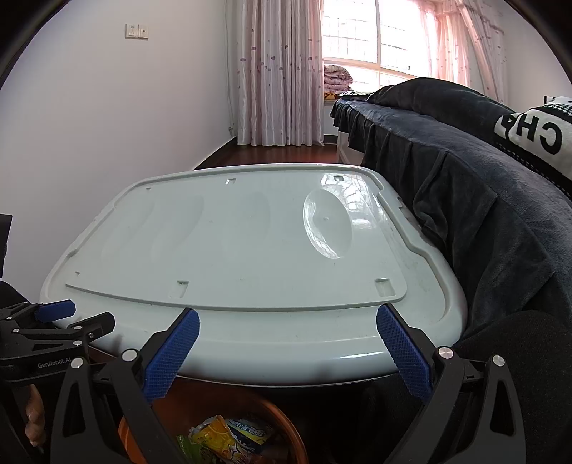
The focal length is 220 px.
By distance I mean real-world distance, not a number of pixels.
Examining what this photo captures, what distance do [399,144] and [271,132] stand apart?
1.74 meters

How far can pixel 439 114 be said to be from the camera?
429 millimetres

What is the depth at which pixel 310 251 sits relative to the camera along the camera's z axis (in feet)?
0.89

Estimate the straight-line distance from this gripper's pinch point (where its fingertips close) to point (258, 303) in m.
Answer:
0.09

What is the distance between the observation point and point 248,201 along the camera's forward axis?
0.38 m

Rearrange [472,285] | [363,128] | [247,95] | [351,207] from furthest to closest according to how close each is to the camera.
[247,95]
[363,128]
[351,207]
[472,285]

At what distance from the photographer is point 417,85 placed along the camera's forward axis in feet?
1.48

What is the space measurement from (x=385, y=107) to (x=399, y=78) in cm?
232.2

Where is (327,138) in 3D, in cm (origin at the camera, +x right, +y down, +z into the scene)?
(39.3, -109.0, 197.2)

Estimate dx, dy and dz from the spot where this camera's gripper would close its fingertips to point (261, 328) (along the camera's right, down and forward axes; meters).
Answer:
(-0.025, 0.038, 0.061)

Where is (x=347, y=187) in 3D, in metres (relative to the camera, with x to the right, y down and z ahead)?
(0.115, -0.117, 0.407)

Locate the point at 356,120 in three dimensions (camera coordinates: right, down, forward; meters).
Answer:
(0.255, -0.477, 0.692)

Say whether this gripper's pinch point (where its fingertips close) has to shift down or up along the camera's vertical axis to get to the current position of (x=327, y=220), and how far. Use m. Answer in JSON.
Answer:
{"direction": "up", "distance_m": 0.077}

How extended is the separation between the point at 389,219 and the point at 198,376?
33.6cm

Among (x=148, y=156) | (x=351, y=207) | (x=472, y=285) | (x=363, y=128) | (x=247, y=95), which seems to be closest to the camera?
(x=472, y=285)

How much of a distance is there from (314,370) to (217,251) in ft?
0.62

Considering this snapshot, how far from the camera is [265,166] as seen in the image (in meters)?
0.48

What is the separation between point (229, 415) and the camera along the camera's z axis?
0.30 m

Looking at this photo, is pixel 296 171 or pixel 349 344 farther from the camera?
pixel 296 171

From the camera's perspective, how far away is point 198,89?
1116mm

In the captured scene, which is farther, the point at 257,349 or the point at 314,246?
the point at 314,246

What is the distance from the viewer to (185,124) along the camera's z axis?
1.09m

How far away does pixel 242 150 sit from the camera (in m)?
1.94

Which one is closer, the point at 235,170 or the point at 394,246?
the point at 394,246

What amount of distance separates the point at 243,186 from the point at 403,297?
346mm

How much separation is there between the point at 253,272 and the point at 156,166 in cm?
100.9

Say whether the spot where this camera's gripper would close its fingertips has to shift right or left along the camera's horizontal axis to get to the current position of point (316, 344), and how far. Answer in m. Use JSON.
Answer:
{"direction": "right", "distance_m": 0.023}
